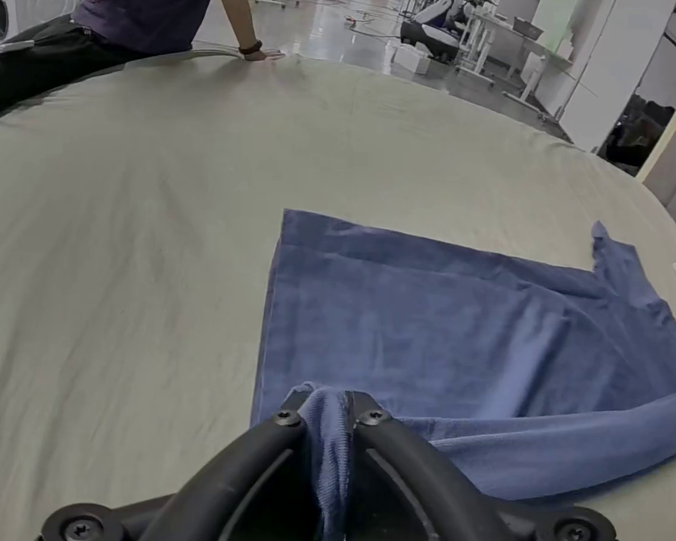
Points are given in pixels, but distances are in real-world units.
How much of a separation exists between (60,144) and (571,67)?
13.812ft

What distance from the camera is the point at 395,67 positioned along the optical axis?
101.86 inches

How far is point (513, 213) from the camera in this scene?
426 mm

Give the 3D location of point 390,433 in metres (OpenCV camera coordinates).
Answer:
(0.014, 0.043, 0.082)

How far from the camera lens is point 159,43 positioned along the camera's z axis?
554 mm

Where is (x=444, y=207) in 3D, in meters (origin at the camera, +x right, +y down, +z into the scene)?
(0.130, -0.076, 0.392)

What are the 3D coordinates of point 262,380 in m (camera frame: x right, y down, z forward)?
(-0.051, 0.076, 0.221)

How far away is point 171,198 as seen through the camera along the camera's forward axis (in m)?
0.309

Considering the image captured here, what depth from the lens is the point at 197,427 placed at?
0.192 metres

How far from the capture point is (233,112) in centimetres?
44.3

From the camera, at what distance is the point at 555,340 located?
0.292m

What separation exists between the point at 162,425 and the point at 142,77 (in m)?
0.602

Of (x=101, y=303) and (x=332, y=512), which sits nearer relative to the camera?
(x=332, y=512)

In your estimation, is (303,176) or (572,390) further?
(303,176)

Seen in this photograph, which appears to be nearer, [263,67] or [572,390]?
[572,390]

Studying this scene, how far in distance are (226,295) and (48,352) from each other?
153 mm

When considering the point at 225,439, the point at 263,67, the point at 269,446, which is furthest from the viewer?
the point at 263,67

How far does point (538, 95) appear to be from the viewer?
3298mm

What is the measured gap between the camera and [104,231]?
0.267 meters

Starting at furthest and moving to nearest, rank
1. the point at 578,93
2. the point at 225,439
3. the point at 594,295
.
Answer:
the point at 578,93 > the point at 594,295 > the point at 225,439

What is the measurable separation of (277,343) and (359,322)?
0.066 meters

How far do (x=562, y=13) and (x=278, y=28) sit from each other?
3179 mm

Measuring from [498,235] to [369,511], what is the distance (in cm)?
37.5
